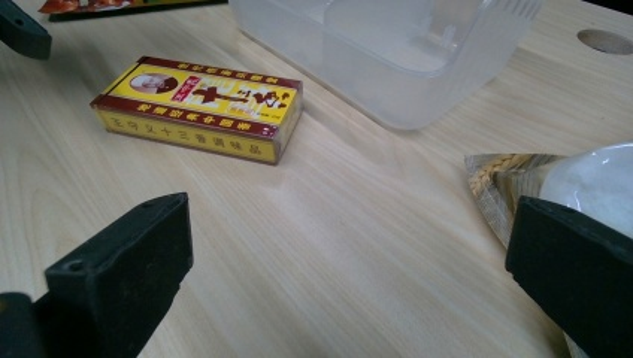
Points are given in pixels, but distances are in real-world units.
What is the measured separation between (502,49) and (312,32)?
132 mm

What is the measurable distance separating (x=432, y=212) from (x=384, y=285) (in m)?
0.05

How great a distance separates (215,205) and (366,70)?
0.398 feet

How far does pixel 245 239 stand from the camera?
0.17 metres

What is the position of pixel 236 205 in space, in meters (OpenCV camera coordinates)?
(-0.044, 0.015, 0.181)

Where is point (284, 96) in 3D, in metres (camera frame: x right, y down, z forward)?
(-0.020, -0.052, 0.205)

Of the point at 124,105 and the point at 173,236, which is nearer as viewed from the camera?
the point at 173,236

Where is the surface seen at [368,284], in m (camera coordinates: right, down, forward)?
(0.024, 0.049, 0.152)

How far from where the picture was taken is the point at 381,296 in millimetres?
149

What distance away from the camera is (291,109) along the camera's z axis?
206 millimetres

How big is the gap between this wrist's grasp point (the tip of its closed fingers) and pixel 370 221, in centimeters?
6.7

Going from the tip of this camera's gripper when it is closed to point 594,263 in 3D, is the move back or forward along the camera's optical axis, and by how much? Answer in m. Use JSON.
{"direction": "back", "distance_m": 0.048}

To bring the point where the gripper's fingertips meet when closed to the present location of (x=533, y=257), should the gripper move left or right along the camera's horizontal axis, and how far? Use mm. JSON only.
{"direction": "right", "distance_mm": 44}

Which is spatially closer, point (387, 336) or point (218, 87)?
point (387, 336)

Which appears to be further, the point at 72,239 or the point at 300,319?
the point at 72,239

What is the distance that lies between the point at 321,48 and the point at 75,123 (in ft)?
0.59

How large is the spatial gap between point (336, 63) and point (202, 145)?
0.10m

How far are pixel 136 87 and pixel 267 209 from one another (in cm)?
12.2

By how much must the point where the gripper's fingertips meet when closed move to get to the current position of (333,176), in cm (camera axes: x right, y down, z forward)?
(0.2, -0.8, 8.2)

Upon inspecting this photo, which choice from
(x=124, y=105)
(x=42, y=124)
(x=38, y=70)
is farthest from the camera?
(x=38, y=70)

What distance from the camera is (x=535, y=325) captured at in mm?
141

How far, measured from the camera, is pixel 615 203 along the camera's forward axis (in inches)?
5.55

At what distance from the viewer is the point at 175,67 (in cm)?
22.3

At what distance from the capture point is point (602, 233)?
0.07 m

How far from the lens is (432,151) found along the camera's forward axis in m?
0.21

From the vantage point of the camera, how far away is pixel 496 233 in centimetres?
16.5

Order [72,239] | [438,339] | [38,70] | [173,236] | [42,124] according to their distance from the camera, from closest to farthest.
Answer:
[173,236] → [438,339] → [72,239] → [42,124] → [38,70]
